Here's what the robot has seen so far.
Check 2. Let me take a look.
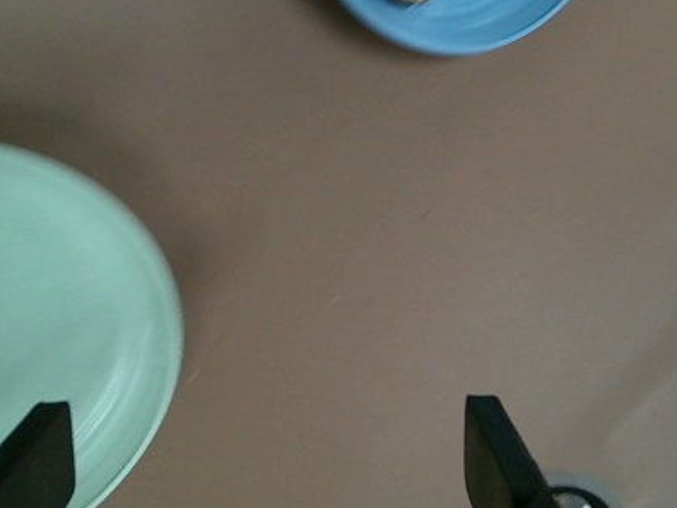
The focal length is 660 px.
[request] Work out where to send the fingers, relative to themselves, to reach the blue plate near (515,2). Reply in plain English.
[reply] You'd move 115 mm to the right, 130 mm up and 194 mm forward.
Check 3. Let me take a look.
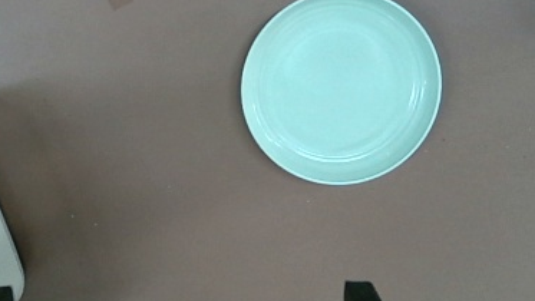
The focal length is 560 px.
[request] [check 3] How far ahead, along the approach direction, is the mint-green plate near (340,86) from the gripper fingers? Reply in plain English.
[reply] Around 410 mm forward.
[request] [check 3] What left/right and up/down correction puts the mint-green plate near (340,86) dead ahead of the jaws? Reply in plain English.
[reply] The offset is 135 mm to the right and 26 mm up.
